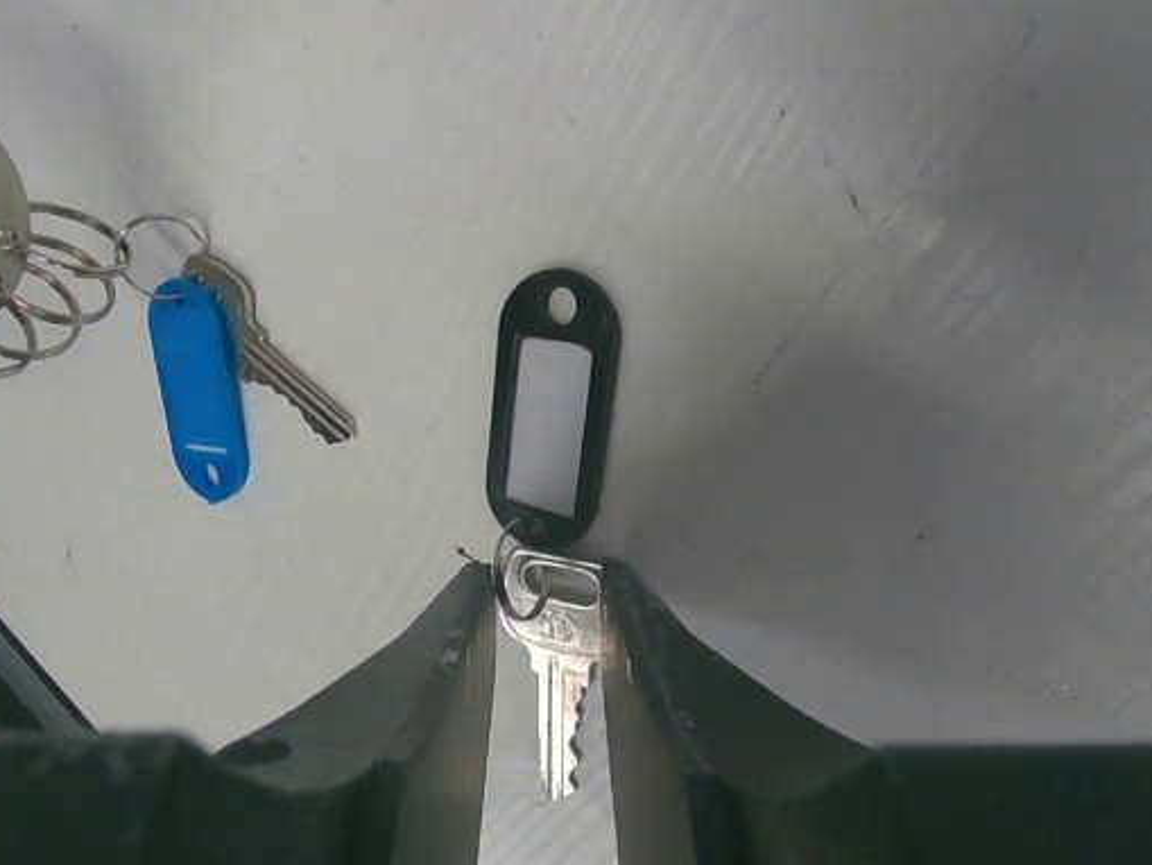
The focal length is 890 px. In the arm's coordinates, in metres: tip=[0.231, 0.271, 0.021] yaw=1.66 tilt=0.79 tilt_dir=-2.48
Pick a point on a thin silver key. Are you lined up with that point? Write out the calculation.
Thin silver key: at (268, 365)
Where the gripper would land if lowered vertically: (571, 566)
Gap right in the picture ≈ -0.069 m
Gap up in the picture ≈ 0.032 m
Picture right, in the arm's axes = (cos(yaw), sin(yaw)) = (cos(1.66), sin(1.66)) = (-0.089, 0.996)
Picture up, in the arm's axes = (-sin(yaw), cos(yaw)) = (-0.996, -0.089)
Move = gap right × picture right + gap up × picture up = -0.069 × (-0.089, 0.996) + 0.032 × (-0.996, -0.089) = (-0.026, -0.072) m
Target = tip + move = (0.231, 0.271) + (-0.026, -0.072) = (0.205, 0.199) m
Distance to move = √((-0.026)² + (-0.072)²) = 0.077 m
Lined up (within 0.02 m)? 0.077 ≥ 0.02, so no
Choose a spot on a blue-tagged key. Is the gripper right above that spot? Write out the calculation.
Blue-tagged key: at (198, 358)
Where the gripper would land if lowered vertically: (571, 566)
Gap right in the picture ≈ -0.087 m
Gap up in the picture ≈ 0.033 m
Picture right, in the arm's axes = (cos(yaw), sin(yaw)) = (cos(1.66), sin(1.66)) = (-0.089, 0.996)
Picture up, in the arm's axes = (-sin(yaw), cos(yaw)) = (-0.996, -0.089)
Move = gap right × picture right + gap up × picture up = -0.087 × (-0.089, 0.996) + 0.033 × (-0.996, -0.089) = (-0.025, -0.090) m
Target = tip + move = (0.231, 0.271) + (-0.025, -0.090) = (0.206, 0.181) m
Distance to move = √((-0.025)² + (-0.090)²) = 0.093 m
Lined up (within 0.02 m)? 0.093 ≥ 0.02, so no
